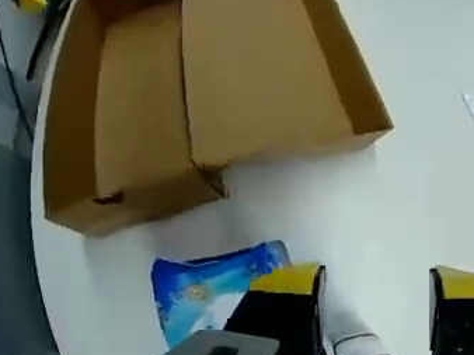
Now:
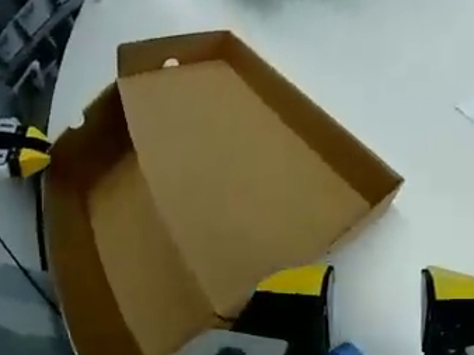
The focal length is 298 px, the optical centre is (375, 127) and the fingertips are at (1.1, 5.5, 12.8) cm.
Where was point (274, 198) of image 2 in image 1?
[282, 92]
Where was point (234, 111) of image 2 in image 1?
[280, 8]
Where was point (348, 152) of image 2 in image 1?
[357, 85]
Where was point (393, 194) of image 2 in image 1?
[378, 134]
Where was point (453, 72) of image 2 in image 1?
out of view
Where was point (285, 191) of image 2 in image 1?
[293, 91]
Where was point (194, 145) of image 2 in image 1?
[235, 20]
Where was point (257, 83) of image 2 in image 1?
out of view
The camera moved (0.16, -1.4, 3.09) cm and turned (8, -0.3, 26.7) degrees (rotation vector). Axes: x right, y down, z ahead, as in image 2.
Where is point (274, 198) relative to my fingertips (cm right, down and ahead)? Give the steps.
In image 1: (282, 92)
Lens distortion: too large to triangulate
Estimated depth ≈ 21.0 cm
Right of the camera ≈ -7.6 cm
Down from the camera ≈ 5.3 cm
From the fingertips = (right, down, depth) - fingertips = (-7.6, 5.3, 21.0) - (1.1, 5.5, 12.8) = (-8.7, -0.2, 8.2) cm
Between the fingers? no
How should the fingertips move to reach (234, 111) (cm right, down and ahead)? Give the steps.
In image 1: (280, 8)
Lens distortion: too large to triangulate
Estimated depth ≈ 27.5 cm
Right of the camera ≈ -14.1 cm
Down from the camera ≈ -1.7 cm
From the fingertips = (right, down, depth) - fingertips = (-14.1, -1.7, 27.5) - (1.1, 5.5, 12.8) = (-15.2, -7.2, 14.7) cm
Between the fingers? no
